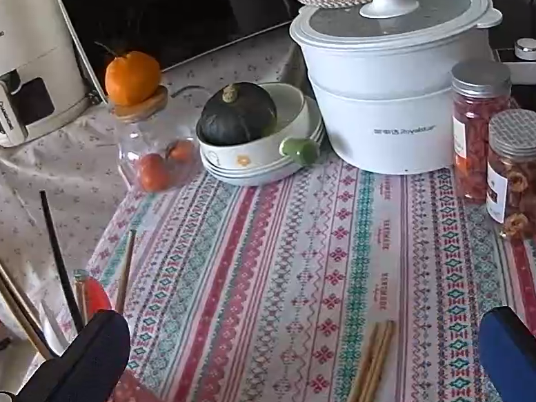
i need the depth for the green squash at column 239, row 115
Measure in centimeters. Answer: around 50.8 centimeters
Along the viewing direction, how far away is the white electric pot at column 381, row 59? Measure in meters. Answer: around 0.382 meters
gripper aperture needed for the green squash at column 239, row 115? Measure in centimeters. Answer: around 9.8 centimeters
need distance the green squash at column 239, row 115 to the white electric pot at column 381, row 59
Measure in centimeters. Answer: around 19.9 centimeters
